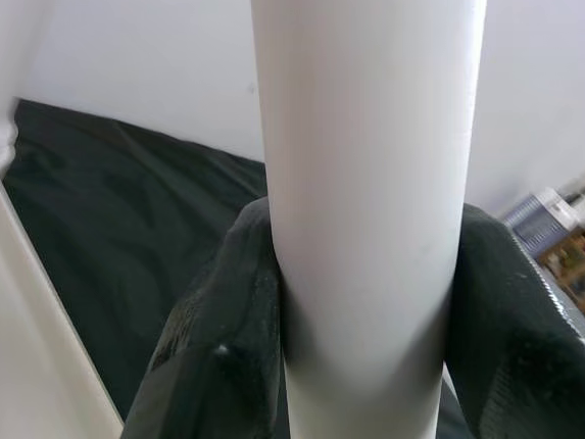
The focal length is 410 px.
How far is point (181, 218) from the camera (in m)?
0.400
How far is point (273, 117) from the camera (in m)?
0.062
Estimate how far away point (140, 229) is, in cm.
35.8
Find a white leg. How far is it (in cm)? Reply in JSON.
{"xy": [370, 33], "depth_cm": 5.4}
